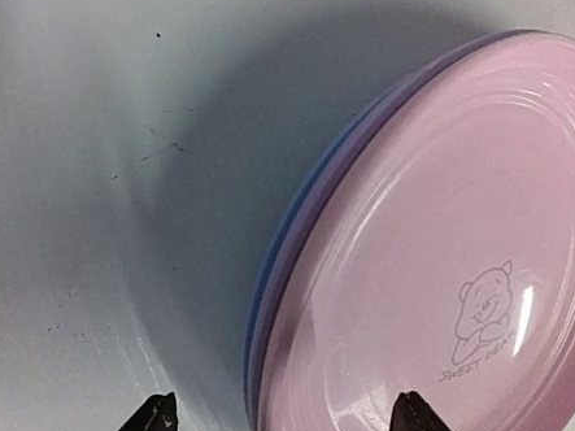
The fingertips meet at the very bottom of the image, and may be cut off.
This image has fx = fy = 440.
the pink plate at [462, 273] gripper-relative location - 0.062 metres right / 0.001 metres up / 0.056 metres forward
